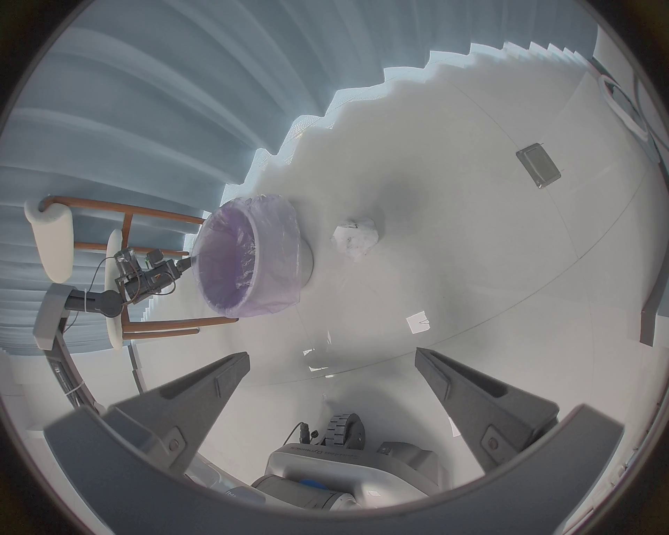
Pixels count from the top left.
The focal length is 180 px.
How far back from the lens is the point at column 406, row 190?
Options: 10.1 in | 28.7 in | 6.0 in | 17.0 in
17.0 in
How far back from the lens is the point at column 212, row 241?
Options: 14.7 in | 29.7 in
14.7 in
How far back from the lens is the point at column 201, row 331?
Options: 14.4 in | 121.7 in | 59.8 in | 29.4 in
29.4 in
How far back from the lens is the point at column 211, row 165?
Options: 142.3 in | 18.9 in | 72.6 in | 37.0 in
18.9 in
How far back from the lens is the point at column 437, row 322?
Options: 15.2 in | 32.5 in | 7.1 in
15.2 in
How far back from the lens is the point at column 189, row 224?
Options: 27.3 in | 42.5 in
27.3 in
